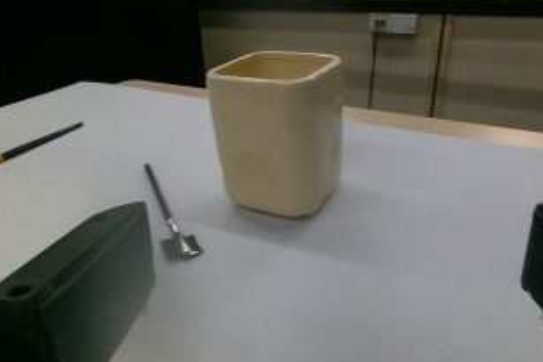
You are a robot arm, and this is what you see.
A gripper closing on the cup needs an opening of about 96 mm.
Measured from the camera, the orange-banded brush near (9,153) is 420 mm away.
Straight-line distance, the orange-banded brush near (9,153) to the black brush near (166,215): 252 mm.
The distance between the lens and the black brush near (166,215) is 304 mm.
